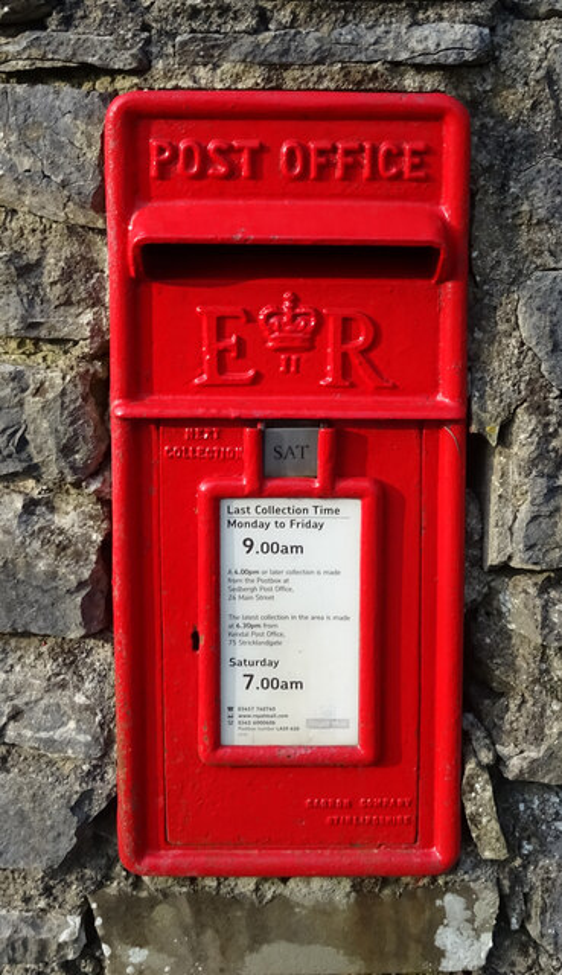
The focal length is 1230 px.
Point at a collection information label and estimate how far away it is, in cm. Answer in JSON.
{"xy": [288, 620], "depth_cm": 90.8}
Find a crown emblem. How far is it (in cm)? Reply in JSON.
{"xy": [288, 325], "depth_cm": 87.4}
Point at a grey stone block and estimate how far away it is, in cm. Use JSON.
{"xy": [343, 44], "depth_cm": 87.8}
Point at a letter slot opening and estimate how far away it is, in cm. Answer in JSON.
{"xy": [284, 262], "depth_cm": 87.1}
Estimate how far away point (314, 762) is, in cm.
91.7
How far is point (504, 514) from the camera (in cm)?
92.2
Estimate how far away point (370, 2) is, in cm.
87.8
